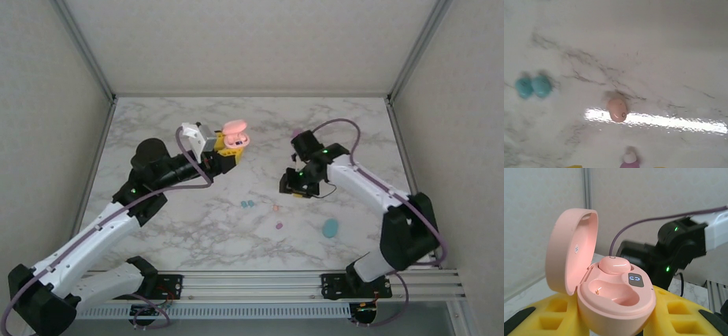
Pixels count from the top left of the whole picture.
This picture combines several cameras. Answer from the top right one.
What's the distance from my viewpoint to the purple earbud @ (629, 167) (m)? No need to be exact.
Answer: 0.19 m.
